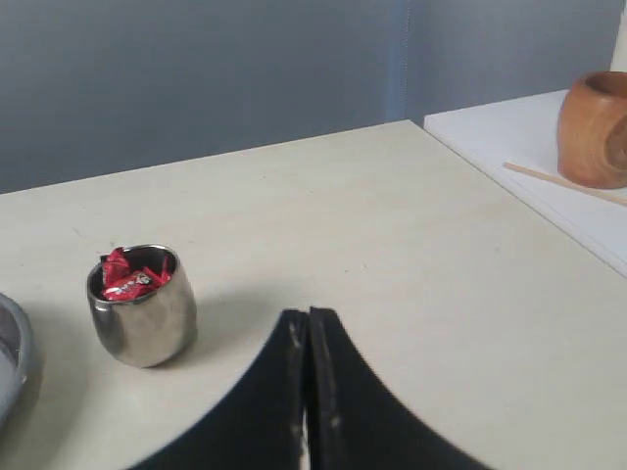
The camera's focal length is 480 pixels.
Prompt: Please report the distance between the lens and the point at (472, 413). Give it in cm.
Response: 32.7

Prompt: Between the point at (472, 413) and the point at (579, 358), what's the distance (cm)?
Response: 9.8

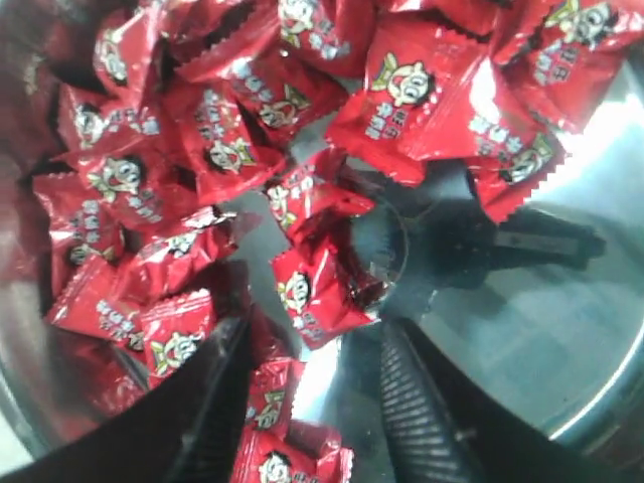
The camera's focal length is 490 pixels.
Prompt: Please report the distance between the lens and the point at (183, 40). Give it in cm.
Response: 13.7

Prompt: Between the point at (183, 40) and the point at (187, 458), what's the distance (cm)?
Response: 10.9

